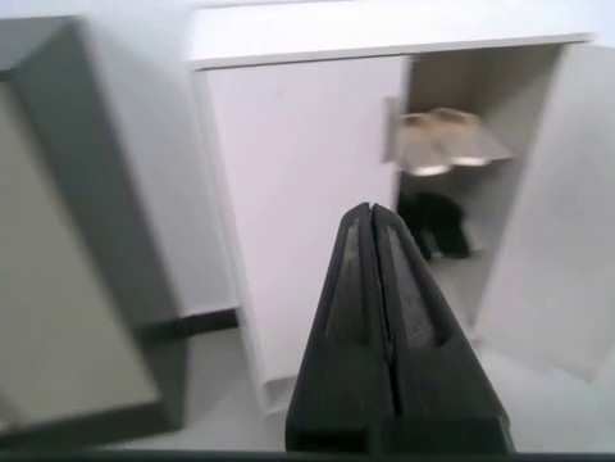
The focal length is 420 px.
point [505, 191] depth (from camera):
26.4 inches
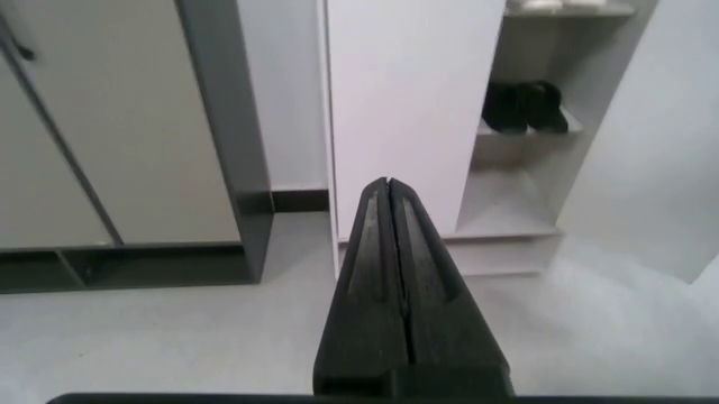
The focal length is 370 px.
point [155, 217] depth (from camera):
26.4 inches
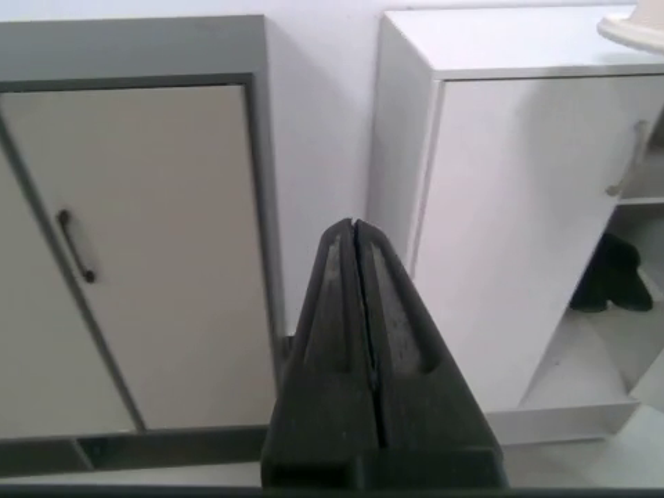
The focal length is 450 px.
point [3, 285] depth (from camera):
21.2 inches
